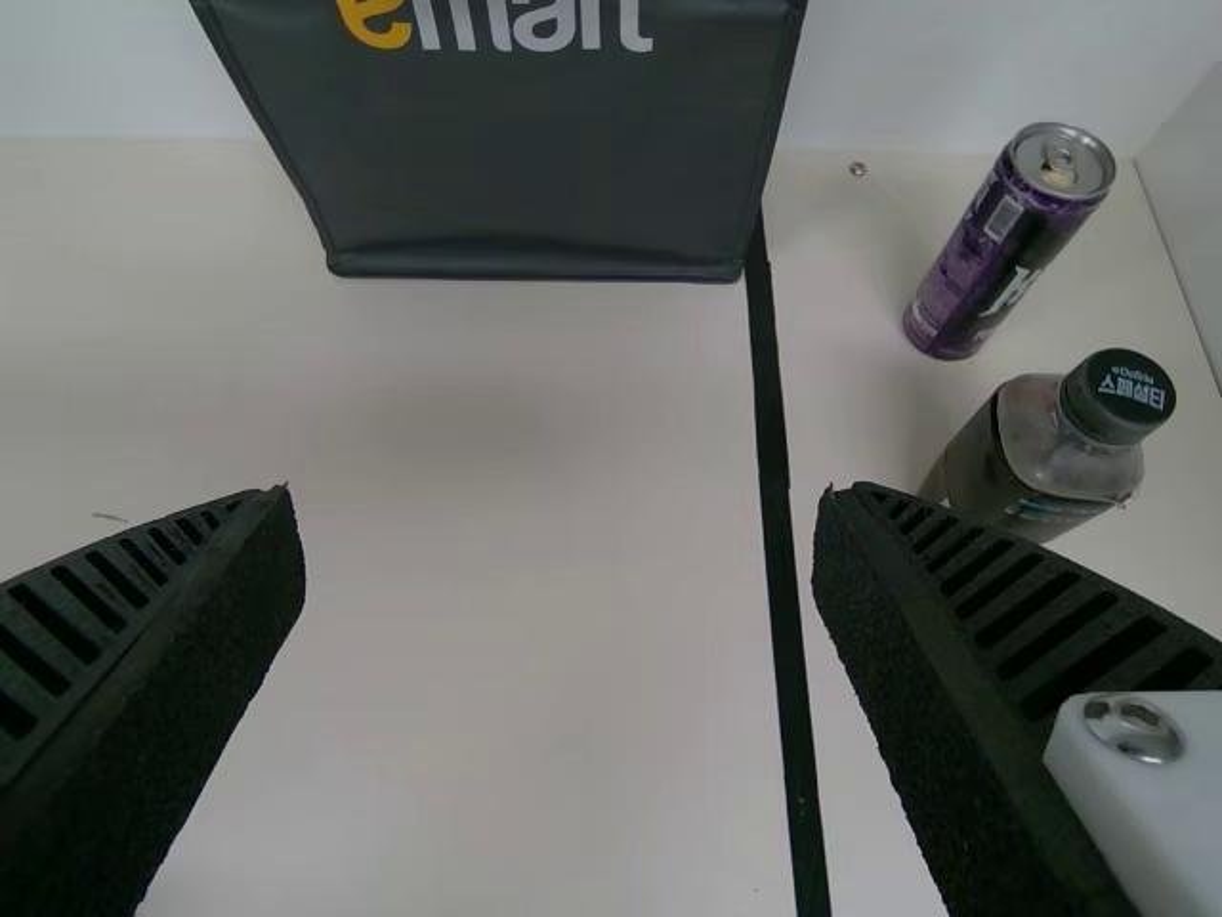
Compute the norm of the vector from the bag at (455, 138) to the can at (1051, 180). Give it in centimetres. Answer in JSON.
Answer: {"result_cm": 32}
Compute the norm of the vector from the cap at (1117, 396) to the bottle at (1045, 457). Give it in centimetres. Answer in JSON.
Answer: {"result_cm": 4}
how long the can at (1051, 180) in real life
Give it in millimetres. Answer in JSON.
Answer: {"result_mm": 154}
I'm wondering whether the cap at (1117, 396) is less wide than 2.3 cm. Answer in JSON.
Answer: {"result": false}
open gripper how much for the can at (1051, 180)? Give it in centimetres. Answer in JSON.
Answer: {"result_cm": 5}
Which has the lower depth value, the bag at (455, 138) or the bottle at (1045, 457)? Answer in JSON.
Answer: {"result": "bottle"}
